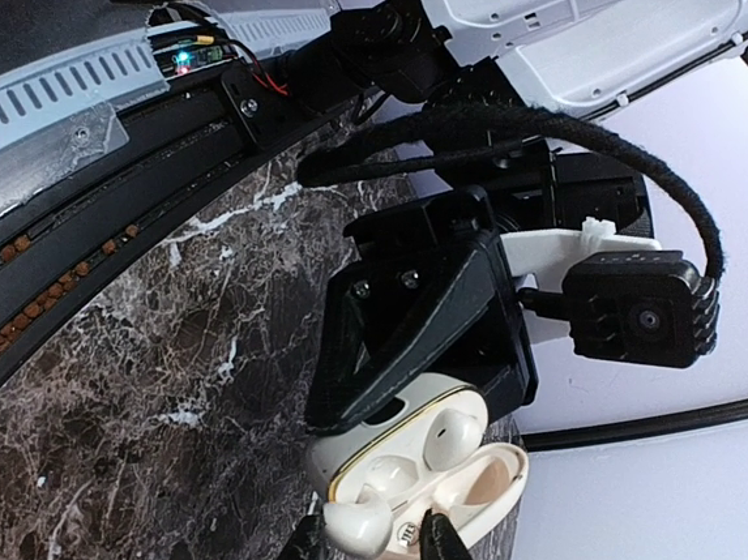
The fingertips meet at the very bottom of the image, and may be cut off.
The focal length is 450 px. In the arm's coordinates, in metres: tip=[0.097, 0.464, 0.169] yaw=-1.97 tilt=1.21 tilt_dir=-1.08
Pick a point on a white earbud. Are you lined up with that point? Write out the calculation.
White earbud: pixel (456, 432)
Where the gripper would land if lowered vertically: (374, 533)
Error right in the picture ≈ 0.019 m
Error up in the picture ≈ 0.024 m
Picture right, in the arm's axes = (cos(yaw), sin(yaw)) = (cos(-1.97), sin(-1.97)) = (-0.389, -0.921)
Picture up, in the arm's axes = (-sin(yaw), cos(yaw)) = (0.921, -0.389)
Move = error right * picture right + error up * picture up = 0.019 * (-0.389, -0.921) + 0.024 * (0.921, -0.389) = (0.015, -0.027) m
Goal = tip + move = (0.097, 0.464) + (0.015, -0.027) = (0.112, 0.437) m
Length of the move = sqrt(0.015^2 + (-0.027)^2) = 0.031 m
Lined up (within 0.02 m)? 0.031 >= 0.02, so no
